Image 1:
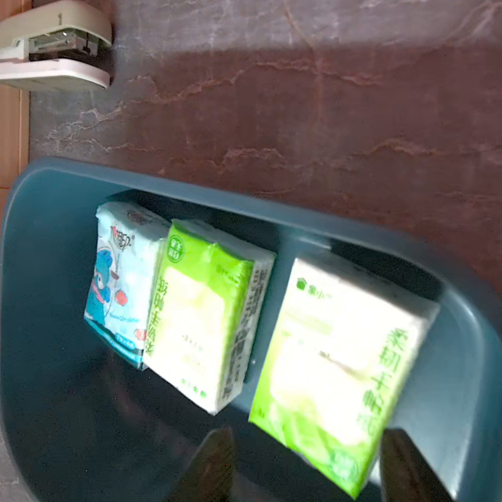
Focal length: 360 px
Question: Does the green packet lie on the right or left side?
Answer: Right.

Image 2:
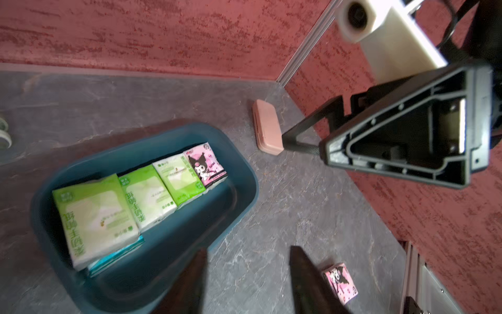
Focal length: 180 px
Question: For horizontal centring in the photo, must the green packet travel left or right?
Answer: Right.

